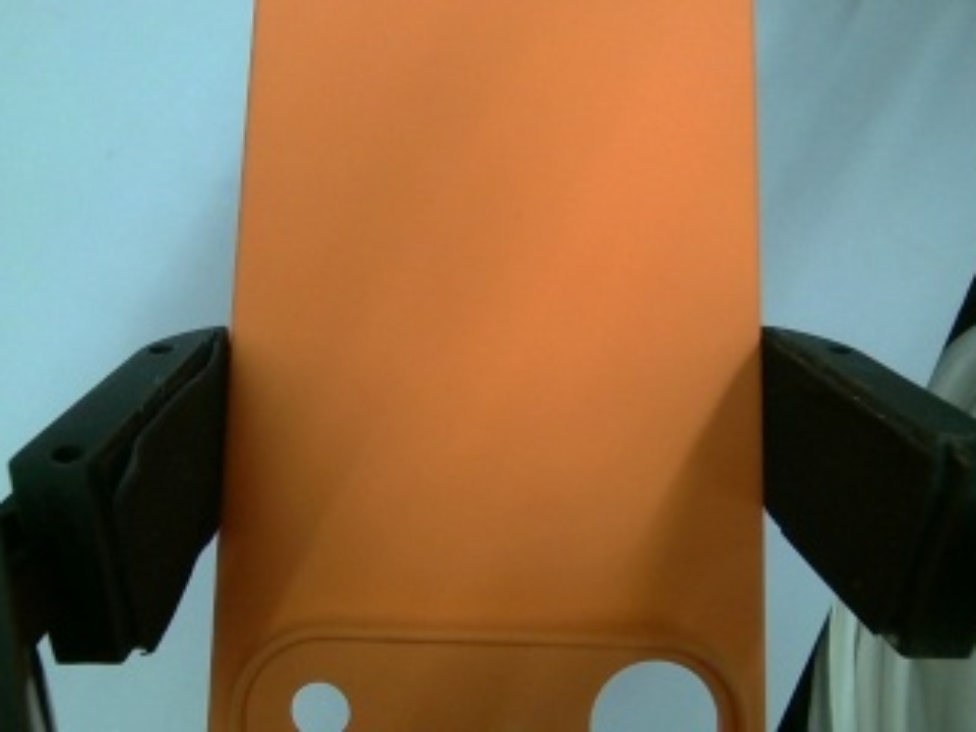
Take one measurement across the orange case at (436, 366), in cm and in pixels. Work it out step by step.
Real span ≈ 6.9 cm
Edge pixels: (233, 366), (757, 366)
Span in pixels = 757 − 233 = 524 px
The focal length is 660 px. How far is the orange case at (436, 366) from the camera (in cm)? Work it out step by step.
Distance from the camera = focal length × real span ÷ span in pixels = 660 × 6.9 ÷ 524 = 8.7 cm
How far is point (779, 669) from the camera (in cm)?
19.4
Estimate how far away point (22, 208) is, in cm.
20.7
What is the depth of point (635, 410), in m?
0.085
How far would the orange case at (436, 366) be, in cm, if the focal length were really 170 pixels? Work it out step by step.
Distance from the camera = focal length × real span ÷ span in pixels = 170 × 6.9 ÷ 524 = 2.2 cm
